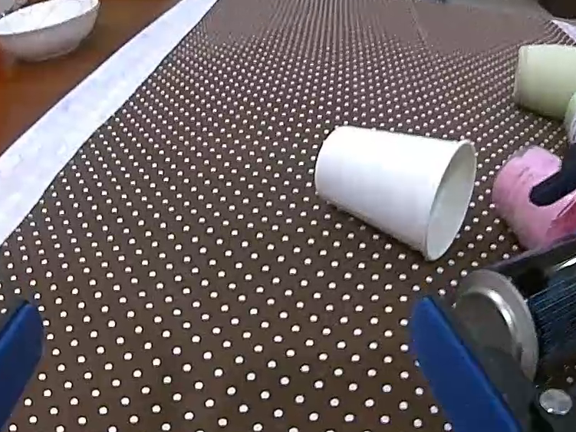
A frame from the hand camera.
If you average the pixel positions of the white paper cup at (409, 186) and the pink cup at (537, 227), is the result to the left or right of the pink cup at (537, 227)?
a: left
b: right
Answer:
a
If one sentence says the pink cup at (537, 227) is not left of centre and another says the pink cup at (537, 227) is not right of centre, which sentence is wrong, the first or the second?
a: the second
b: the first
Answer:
a
